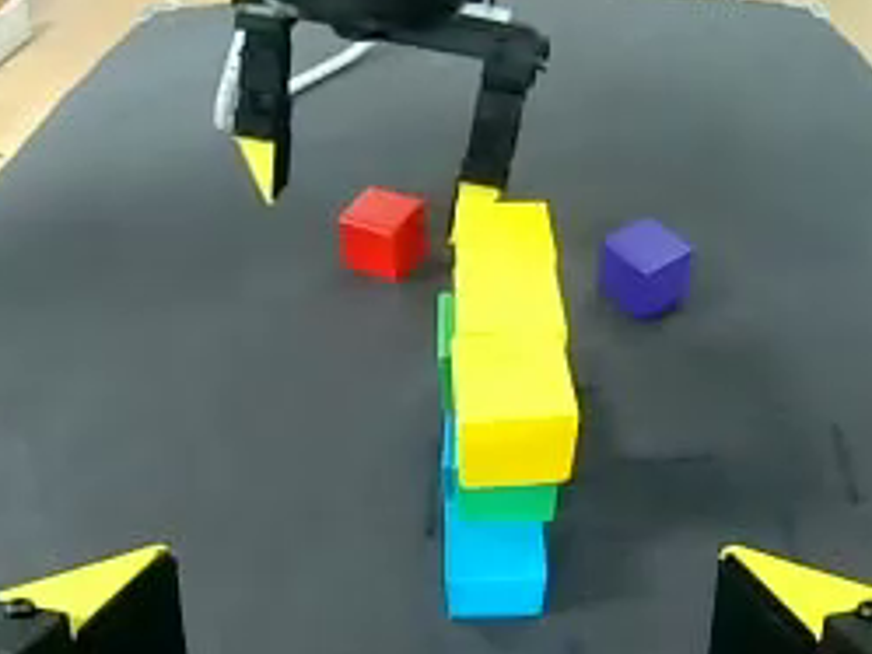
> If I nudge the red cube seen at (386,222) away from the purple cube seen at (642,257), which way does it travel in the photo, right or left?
left
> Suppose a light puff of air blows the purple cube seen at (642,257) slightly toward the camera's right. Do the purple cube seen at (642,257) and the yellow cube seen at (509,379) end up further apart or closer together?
further apart
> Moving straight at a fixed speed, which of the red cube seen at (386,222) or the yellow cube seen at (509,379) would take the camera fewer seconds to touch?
the yellow cube
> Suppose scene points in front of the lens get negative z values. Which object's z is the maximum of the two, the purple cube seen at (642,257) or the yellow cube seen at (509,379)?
the yellow cube
